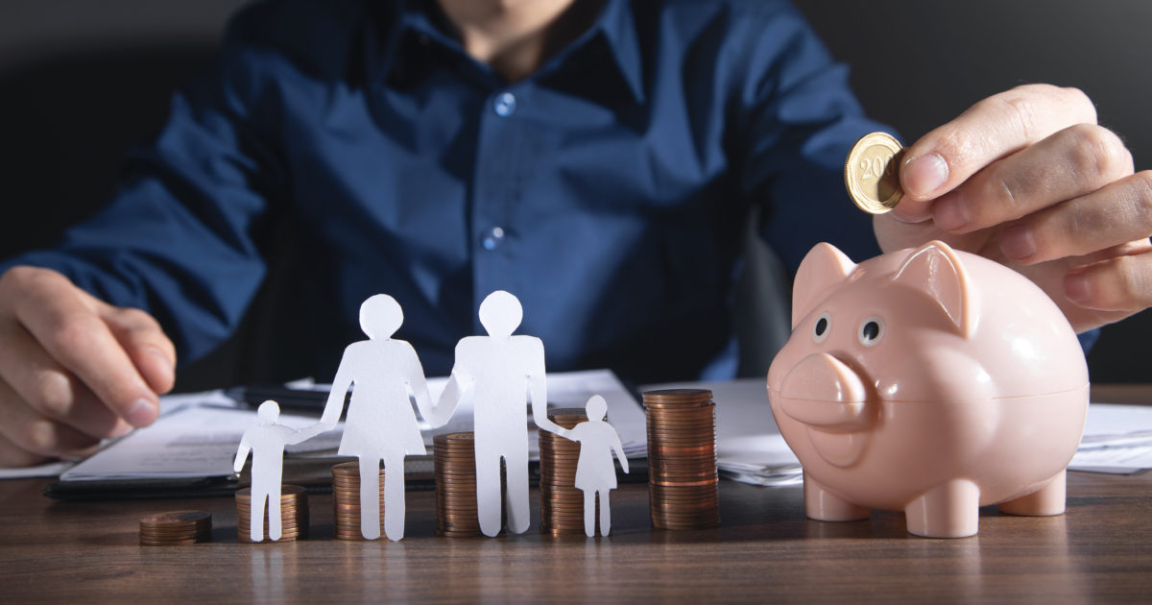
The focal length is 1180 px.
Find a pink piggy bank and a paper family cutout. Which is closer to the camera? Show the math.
Pink piggy bank: at (927, 390), depth ≈ 30.1 cm
Paper family cutout: at (399, 436), depth ≈ 33.2 cm
Depths: 30.1 < 33.2
Answer: pink piggy bank
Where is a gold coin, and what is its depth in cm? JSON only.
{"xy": [875, 173], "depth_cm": 37.0}
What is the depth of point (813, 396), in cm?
30.8
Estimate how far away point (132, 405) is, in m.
0.428
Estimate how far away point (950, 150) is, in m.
0.369
